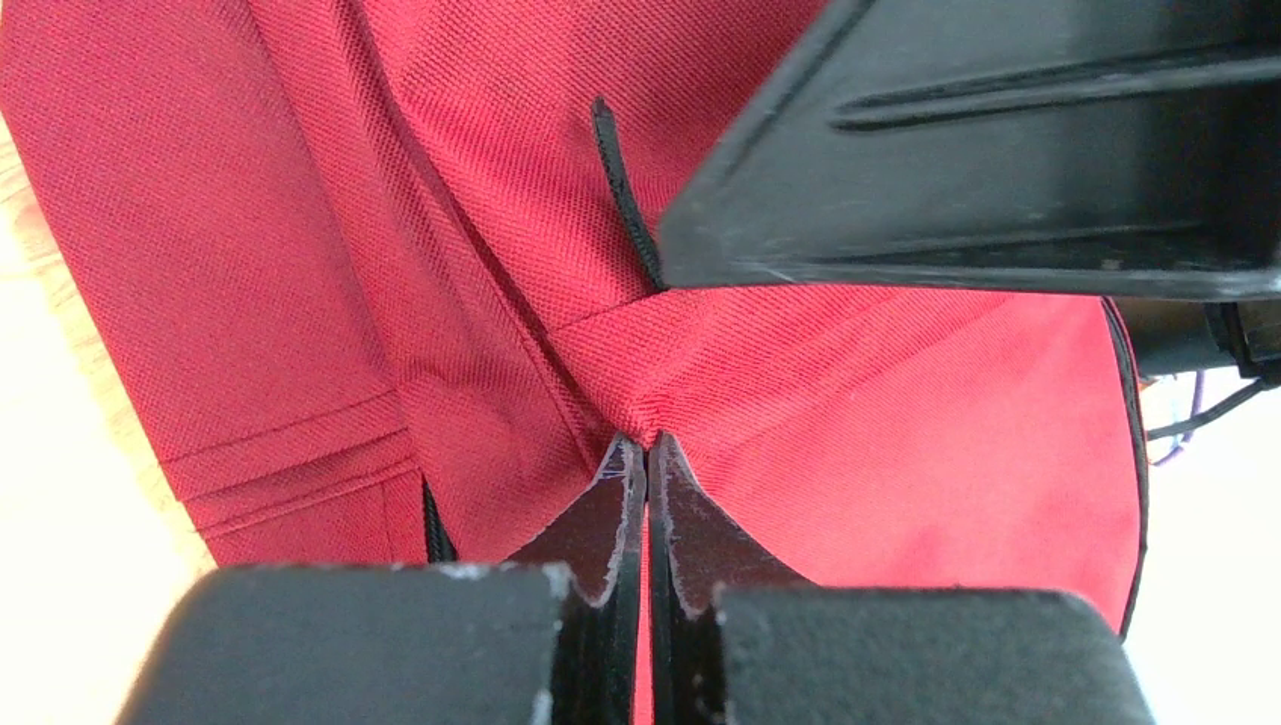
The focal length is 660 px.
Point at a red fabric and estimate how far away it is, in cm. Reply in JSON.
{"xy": [450, 323], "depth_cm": 14.2}
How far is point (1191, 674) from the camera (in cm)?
43.2
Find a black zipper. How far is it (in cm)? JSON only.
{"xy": [1114, 317], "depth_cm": 27.6}
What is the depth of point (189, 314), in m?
0.152
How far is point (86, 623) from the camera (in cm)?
16.0
